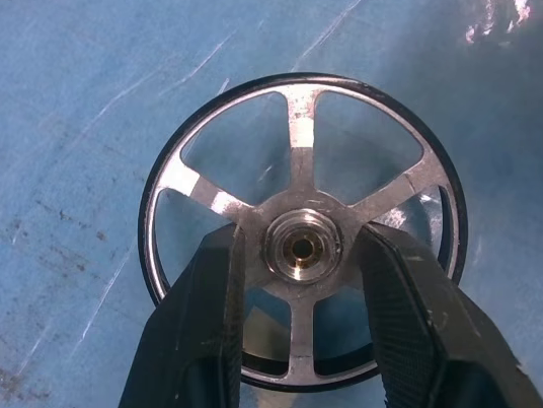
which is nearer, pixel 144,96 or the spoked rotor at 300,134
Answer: the spoked rotor at 300,134
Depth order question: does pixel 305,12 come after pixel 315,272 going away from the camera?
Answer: yes
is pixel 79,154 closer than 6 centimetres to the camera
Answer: no
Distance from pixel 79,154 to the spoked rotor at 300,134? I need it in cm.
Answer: 9.0 centimetres
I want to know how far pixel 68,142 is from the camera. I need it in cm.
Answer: 14.3 centimetres
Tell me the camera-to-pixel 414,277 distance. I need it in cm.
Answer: 7.0 centimetres
